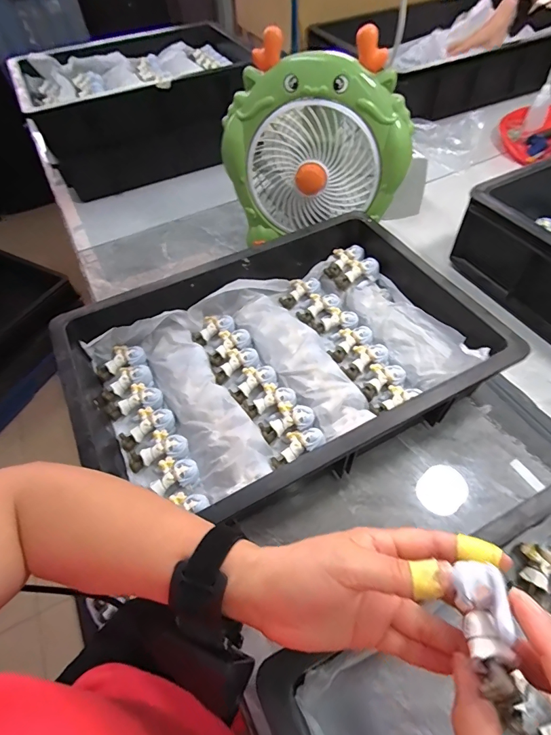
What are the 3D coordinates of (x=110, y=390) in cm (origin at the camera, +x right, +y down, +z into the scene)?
(-21.2, 3.0, 50.4)

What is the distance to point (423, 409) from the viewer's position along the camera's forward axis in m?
0.368

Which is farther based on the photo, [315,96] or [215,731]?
[315,96]

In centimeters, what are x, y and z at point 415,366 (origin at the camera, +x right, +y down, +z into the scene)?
(16.8, -0.1, 46.9)

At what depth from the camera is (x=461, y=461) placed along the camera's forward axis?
1.418 feet

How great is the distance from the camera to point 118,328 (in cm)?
51.8

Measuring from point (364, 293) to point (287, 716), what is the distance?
1.487ft

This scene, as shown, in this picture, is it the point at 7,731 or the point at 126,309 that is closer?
the point at 7,731

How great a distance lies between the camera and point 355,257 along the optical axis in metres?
0.565

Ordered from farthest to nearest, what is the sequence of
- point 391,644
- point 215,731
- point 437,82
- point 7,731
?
point 437,82, point 215,731, point 391,644, point 7,731

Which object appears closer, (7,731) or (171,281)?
(7,731)

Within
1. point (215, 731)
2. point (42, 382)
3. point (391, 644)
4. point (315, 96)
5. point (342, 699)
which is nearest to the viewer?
point (391, 644)

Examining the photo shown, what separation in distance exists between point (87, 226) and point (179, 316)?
2.038 ft

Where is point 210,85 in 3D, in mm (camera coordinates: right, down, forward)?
(-128, -557, 773)

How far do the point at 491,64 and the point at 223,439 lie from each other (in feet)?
3.410

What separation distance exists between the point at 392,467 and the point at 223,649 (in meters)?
0.253

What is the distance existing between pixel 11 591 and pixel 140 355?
11.84 inches

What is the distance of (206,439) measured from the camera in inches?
17.03

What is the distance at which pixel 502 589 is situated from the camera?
203 millimetres

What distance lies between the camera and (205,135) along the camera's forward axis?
88.1 centimetres

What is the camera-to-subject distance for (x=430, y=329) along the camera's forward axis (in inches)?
19.04

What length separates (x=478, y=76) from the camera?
88.7 centimetres

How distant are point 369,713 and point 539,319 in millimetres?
489
